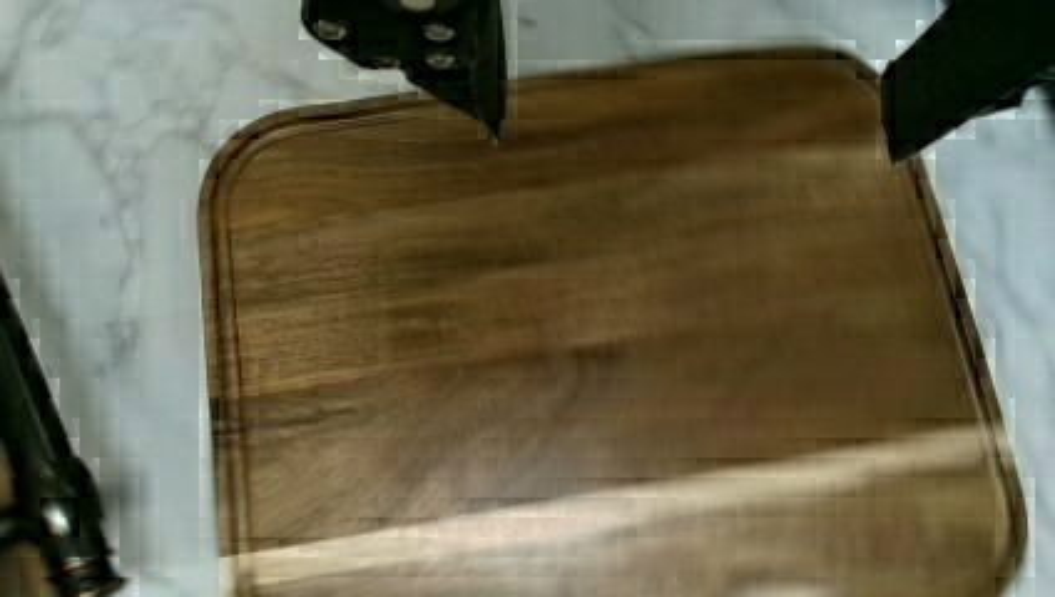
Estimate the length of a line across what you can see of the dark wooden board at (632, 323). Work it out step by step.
Actual size ~ 40.0 cm
Edges: (207, 323), (971, 323)
Size in the image = 971 - 207 = 764 px
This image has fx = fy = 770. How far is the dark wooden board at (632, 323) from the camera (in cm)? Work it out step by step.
Distance from the camera = focal length * actual size / size in the image = 770 * 40.0 / 764 = 40.3 cm
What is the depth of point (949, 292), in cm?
42.0
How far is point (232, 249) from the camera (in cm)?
39.4
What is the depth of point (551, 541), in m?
0.368
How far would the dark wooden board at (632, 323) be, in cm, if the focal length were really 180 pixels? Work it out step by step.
Distance from the camera = focal length * actual size / size in the image = 180 * 40.0 / 764 = 9.4 cm
